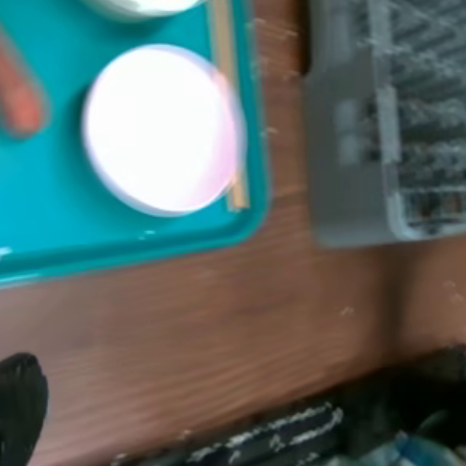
* **the white bowl at [165, 125] est. width:** 117 millimetres
* **sensor-to-white bowl at [165, 125] distance:** 397 millimetres
